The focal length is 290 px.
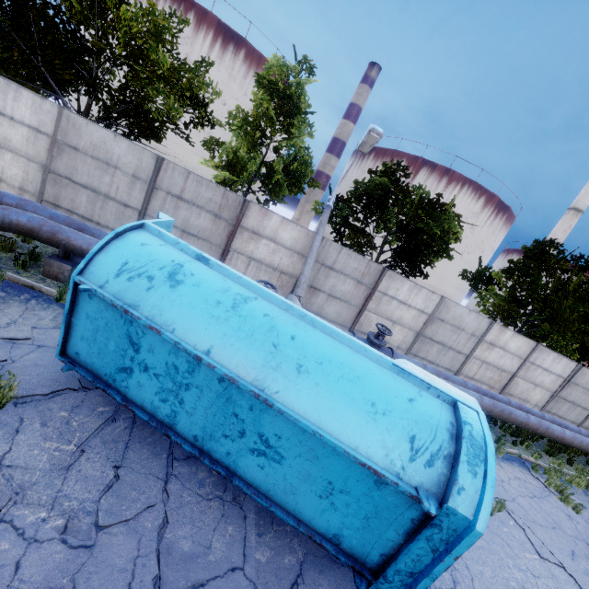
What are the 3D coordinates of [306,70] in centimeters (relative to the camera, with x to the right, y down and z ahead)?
(60, -1085, 1426)

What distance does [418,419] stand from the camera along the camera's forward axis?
349 centimetres

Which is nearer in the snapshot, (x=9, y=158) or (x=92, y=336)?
(x=92, y=336)

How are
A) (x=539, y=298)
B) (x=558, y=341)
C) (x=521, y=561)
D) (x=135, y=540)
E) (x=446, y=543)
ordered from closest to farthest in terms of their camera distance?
(x=446, y=543) → (x=135, y=540) → (x=521, y=561) → (x=539, y=298) → (x=558, y=341)

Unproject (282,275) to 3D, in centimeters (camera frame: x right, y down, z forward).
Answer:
(-43, -71, 1105)

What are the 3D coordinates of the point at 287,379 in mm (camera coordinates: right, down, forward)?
(-82, 1017, 3520)

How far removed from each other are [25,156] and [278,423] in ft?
36.4

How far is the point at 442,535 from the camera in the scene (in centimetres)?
307

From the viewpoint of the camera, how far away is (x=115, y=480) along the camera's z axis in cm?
380

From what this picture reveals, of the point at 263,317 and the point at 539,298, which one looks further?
the point at 539,298

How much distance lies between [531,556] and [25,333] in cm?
1079

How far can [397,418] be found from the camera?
345 cm

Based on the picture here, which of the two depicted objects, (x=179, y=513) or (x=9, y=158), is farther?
(x=9, y=158)

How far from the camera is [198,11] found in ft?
186

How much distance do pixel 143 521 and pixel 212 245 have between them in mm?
8184

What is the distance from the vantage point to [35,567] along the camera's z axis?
2.80m

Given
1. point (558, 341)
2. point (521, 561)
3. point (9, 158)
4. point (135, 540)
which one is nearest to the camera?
point (135, 540)

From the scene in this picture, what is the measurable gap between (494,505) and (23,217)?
1261cm

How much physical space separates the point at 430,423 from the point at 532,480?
9315 millimetres

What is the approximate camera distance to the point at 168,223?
5.51 m

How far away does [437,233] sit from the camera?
14.9 metres

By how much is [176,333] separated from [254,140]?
1406 cm

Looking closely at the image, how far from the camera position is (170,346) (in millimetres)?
3746
